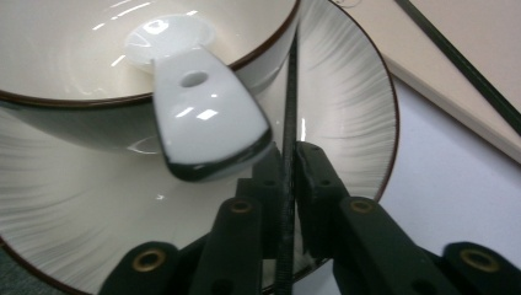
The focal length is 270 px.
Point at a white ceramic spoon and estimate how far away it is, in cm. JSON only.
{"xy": [211, 122], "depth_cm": 4.5}
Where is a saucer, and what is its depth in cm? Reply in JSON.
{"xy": [92, 202], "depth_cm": 11.7}
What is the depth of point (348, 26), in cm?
14.6
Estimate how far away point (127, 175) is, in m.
0.125
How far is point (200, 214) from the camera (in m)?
0.119
